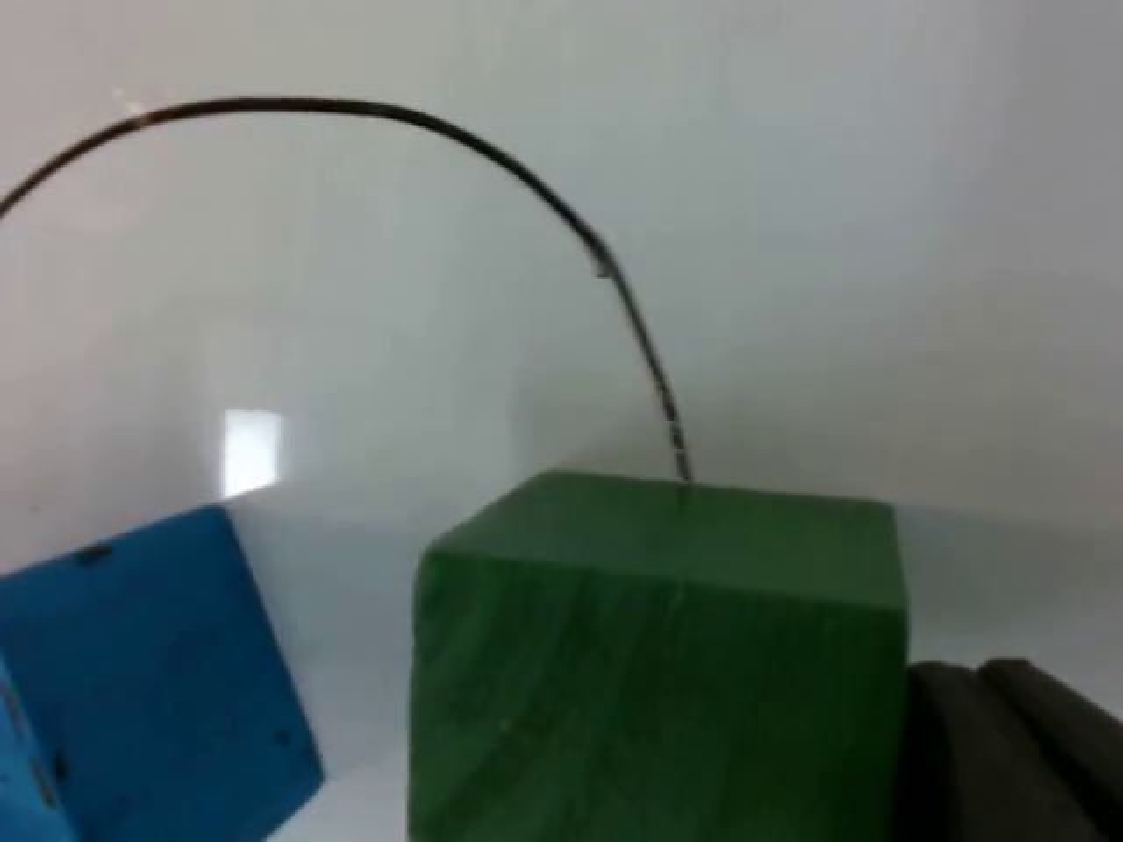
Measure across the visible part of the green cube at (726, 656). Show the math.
True size ≈ 4.9 cm
Edges: (414, 656), (904, 656)
Apparent size = 904 - 414 = 490 px
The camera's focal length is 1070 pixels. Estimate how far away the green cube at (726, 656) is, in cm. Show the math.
Distance = focal length * true size / apparent size = 1070 * 4.9 / 490 = 10.7 cm
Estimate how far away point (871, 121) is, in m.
0.141
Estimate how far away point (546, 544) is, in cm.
11.7
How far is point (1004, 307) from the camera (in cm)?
14.0
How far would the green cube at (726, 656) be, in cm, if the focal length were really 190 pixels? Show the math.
Distance = focal length * true size / apparent size = 190 * 4.9 / 490 = 1.9 cm
